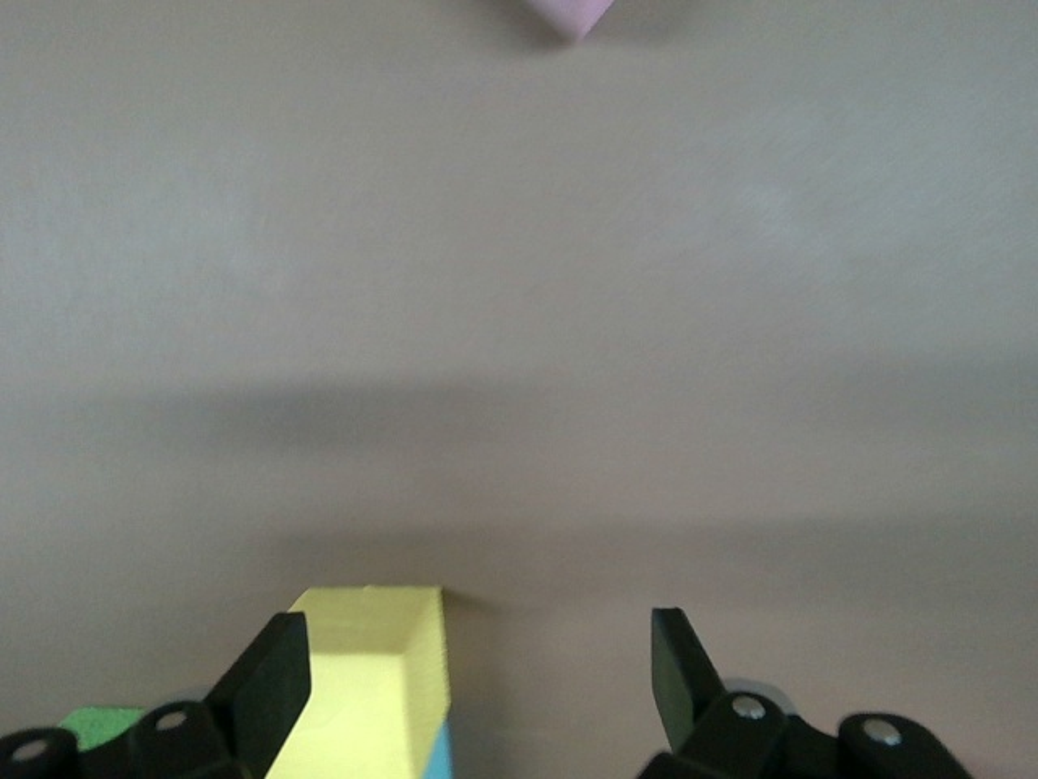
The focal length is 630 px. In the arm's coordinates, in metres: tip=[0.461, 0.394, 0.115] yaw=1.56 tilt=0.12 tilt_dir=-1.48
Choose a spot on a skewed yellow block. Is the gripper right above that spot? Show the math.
Skewed yellow block: pixel (373, 718)
Spot straight below the gripper: (528, 489)
Offset right in the picture: about -0.052 m
Offset up in the picture: about -0.071 m
Picture right, in the arm's axes = (cos(yaw), sin(yaw)) = (cos(1.56), sin(1.56)) = (0.011, 1.000)
Picture up, in the arm's axes = (-sin(yaw), cos(yaw)) = (-1.000, 0.011)
Move = offset right * picture right + offset up * picture up = -0.052 * (0.011, 1.000) + (-0.071) * (-1.000, 0.011) = (0.070, -0.053) m
New position = tip + move = (0.461, 0.394) + (0.070, -0.053) = (0.531, 0.341) m
Distance to move = sqrt(0.070^2 + (-0.053)^2) = 0.088 m
Lined up (within 0.02 m)? 0.088 >= 0.02, so no
